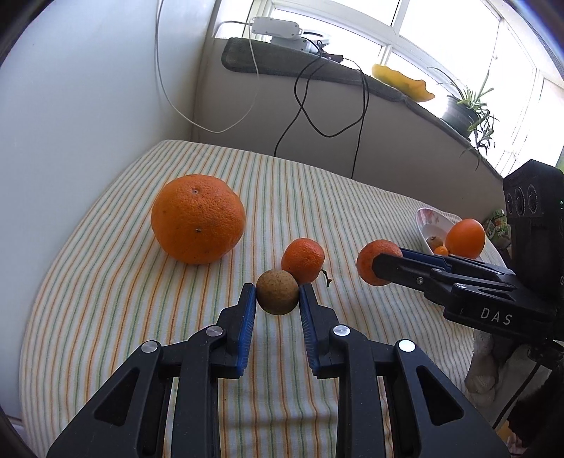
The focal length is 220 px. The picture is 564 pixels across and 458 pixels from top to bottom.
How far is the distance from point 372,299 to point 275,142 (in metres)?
0.409

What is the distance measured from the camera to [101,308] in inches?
4.19

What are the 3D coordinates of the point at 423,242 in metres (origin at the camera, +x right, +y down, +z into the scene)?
(0.171, 0.010, 0.213)

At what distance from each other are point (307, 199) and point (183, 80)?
32.4 centimetres

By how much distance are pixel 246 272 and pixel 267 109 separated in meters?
0.390

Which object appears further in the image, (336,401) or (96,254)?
(96,254)

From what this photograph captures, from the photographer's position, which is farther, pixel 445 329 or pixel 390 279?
pixel 445 329

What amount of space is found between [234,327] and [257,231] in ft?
0.417

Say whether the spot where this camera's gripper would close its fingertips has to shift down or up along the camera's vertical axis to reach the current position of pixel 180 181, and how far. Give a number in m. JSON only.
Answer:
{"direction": "up", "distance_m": 0.073}

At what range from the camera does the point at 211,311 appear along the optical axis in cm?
13.5

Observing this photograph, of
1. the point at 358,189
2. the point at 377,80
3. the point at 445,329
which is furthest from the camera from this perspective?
the point at 377,80

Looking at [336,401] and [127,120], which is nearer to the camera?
[336,401]

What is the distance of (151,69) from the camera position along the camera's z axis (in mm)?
187

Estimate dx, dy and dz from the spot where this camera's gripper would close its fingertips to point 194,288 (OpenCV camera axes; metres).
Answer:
(-0.059, 0.004, 0.014)

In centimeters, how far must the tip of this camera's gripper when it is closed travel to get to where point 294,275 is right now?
3.2

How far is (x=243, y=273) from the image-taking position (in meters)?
0.165

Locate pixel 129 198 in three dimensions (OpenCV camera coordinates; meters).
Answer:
(-0.156, -0.038, 0.186)

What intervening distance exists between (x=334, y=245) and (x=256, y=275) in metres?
0.091

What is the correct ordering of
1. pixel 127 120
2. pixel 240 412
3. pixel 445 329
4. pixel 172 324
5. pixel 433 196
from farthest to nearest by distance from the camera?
pixel 433 196 > pixel 127 120 > pixel 445 329 > pixel 172 324 > pixel 240 412

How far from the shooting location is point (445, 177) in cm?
51.5

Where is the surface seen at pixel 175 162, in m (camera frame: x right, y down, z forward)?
(-0.133, -0.093, 0.247)

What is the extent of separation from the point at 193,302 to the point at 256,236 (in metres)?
0.084

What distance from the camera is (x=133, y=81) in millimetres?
164

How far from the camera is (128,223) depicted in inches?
6.47

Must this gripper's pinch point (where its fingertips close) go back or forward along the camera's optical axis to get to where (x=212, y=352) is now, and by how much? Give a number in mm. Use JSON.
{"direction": "back", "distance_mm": 62}

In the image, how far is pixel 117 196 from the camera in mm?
183

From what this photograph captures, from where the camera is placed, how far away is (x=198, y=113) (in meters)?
0.414
